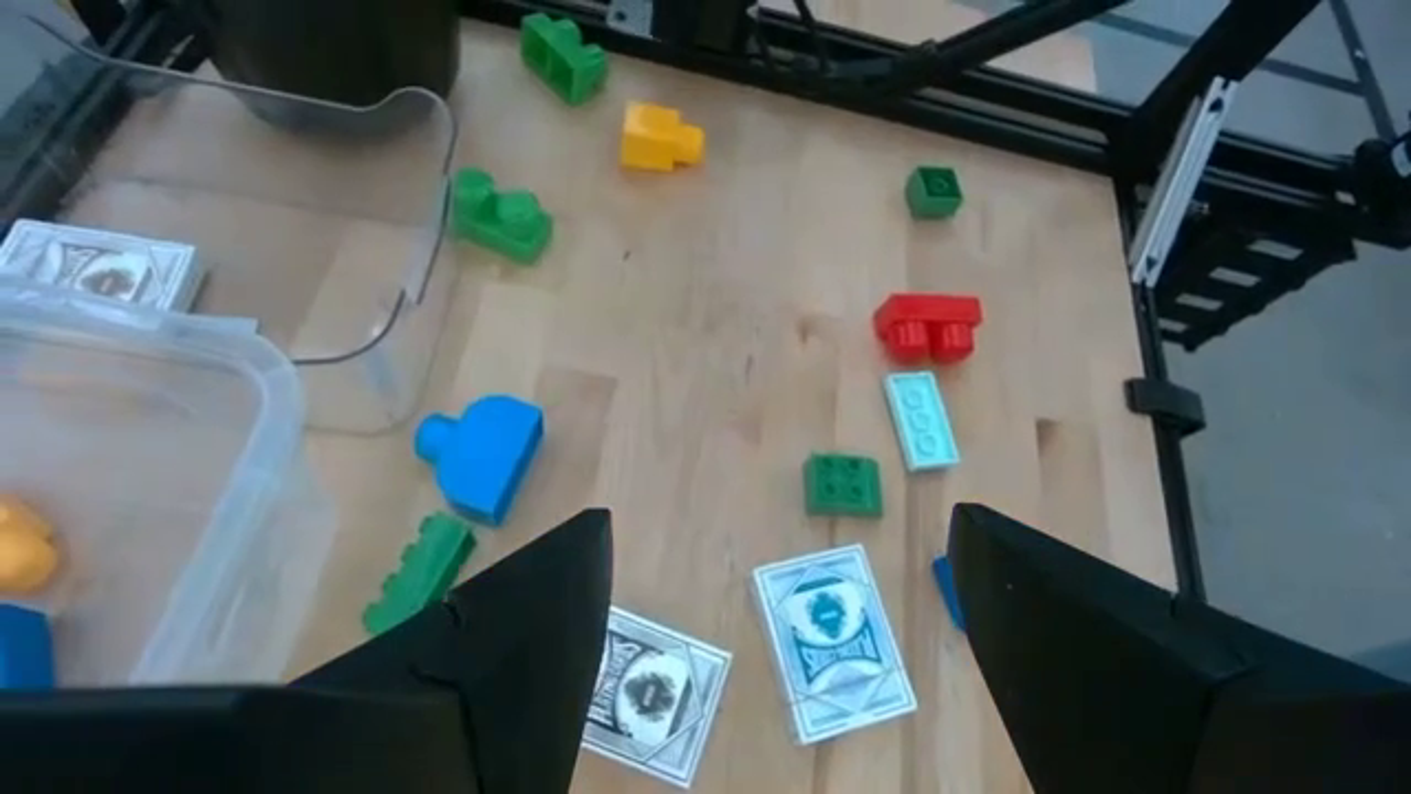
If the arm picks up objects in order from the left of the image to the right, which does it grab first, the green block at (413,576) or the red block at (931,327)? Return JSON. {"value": "the green block"}
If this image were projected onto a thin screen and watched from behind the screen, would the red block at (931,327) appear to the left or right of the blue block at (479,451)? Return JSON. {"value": "left"}
